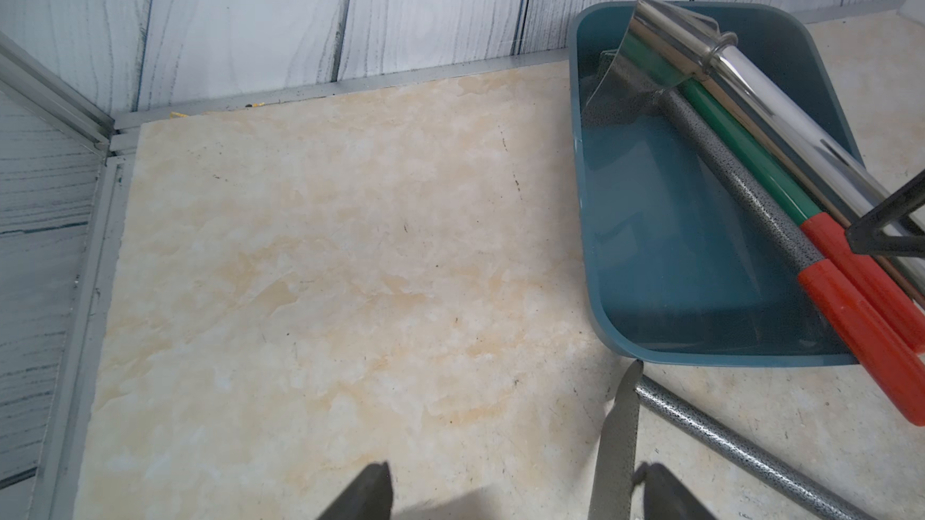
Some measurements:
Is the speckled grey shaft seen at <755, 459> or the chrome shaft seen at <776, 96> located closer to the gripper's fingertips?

speckled grey shaft

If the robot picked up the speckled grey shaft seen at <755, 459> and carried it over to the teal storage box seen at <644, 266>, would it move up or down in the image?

up

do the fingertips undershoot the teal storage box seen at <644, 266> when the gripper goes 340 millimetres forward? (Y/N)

N.

